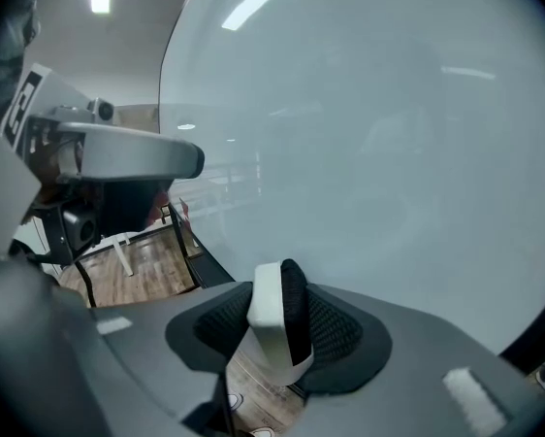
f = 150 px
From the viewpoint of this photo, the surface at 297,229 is 12.4 cm away.
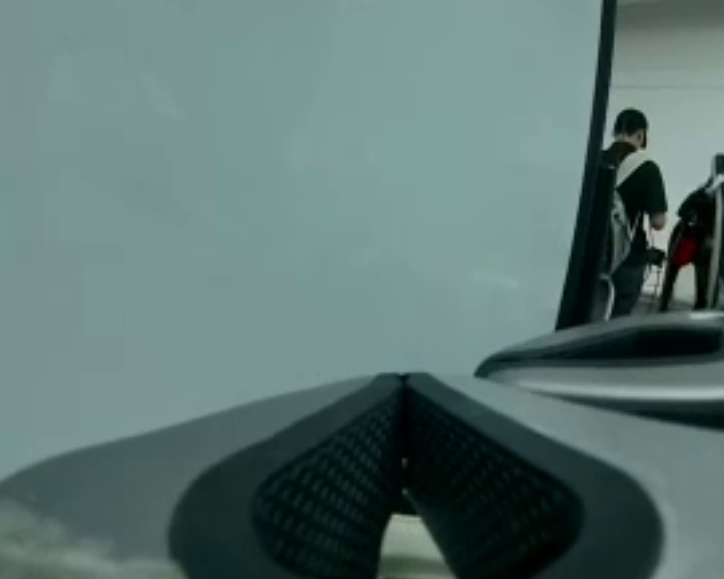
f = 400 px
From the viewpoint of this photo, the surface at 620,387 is 10.4 cm away.
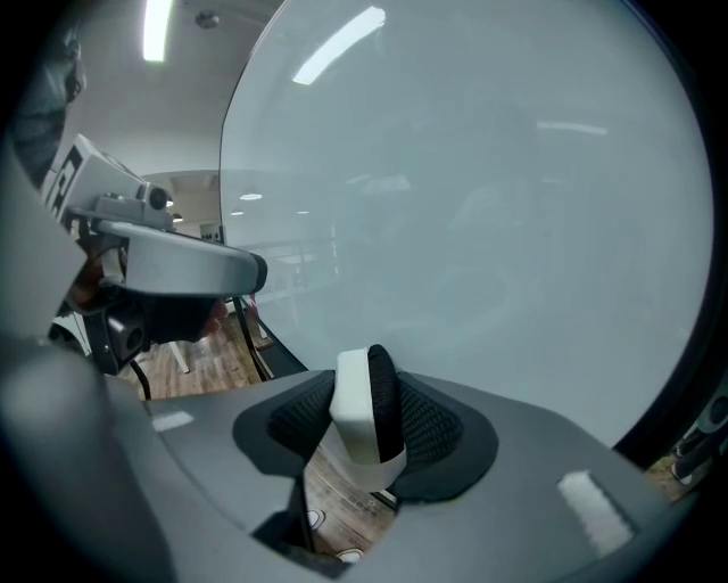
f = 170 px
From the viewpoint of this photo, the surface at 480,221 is 7.4 cm away.
